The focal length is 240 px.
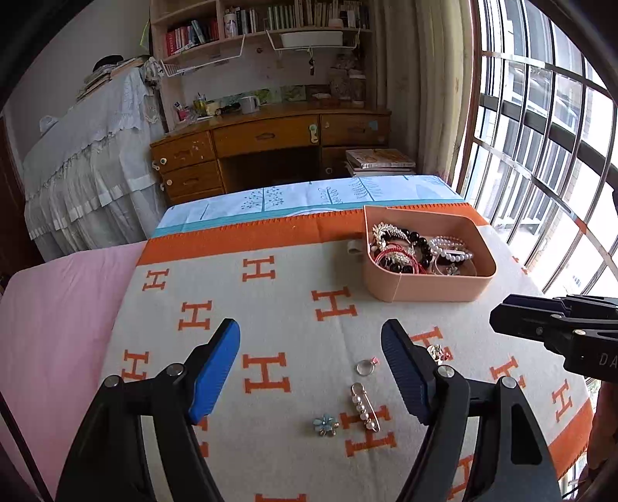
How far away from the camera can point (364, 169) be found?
0.845m

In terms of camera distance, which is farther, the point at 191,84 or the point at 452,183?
the point at 191,84

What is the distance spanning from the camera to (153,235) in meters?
0.408

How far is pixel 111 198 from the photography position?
923 mm

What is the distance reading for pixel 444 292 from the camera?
0.245 meters

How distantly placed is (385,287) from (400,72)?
106.8 cm

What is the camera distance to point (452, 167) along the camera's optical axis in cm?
62.3

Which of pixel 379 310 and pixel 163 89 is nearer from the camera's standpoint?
pixel 379 310

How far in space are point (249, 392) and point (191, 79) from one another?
5.572ft

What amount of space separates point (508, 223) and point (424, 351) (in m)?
1.755

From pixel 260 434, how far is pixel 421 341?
18.9 centimetres

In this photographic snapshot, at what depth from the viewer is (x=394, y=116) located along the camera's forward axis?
36.22 inches

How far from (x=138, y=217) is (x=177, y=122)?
2.042 ft

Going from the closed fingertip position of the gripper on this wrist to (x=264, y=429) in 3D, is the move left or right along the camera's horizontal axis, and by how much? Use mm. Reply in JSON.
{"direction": "left", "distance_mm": 39}

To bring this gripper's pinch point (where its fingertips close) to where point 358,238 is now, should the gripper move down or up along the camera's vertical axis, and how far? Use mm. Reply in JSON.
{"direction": "up", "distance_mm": 70}

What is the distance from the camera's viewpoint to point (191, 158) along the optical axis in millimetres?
981

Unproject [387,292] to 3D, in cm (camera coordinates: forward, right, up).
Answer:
(25.7, 9.0, -3.5)

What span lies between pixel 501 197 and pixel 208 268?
0.933m

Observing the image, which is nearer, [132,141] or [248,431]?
[248,431]

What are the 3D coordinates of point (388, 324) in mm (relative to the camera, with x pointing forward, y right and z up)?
(110, 40, -31)

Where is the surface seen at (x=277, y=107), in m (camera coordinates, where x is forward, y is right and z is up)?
(1.075, -0.159, 0.829)

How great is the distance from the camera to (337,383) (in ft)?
0.676

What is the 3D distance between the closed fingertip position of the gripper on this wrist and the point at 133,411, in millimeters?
99

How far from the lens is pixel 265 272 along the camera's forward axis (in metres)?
0.316

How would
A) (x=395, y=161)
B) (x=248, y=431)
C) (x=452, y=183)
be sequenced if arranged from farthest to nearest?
(x=395, y=161) > (x=452, y=183) > (x=248, y=431)

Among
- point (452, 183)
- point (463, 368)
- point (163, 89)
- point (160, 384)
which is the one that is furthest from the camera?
point (163, 89)

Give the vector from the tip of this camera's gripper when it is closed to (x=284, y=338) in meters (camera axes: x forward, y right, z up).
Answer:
(0.115, -0.024, -0.047)
